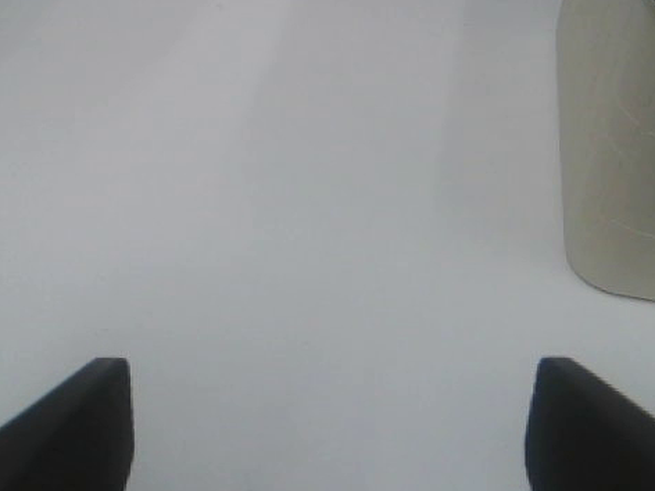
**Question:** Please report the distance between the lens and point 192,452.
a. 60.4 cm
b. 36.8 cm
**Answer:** b. 36.8 cm

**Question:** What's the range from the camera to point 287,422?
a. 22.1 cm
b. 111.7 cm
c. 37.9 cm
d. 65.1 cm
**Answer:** c. 37.9 cm

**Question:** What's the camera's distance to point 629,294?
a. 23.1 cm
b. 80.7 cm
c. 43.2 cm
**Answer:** c. 43.2 cm

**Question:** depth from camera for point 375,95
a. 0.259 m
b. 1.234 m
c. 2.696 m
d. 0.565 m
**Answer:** d. 0.565 m

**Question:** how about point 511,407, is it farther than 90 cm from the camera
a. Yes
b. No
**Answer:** b. No

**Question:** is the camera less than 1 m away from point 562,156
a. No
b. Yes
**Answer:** b. Yes

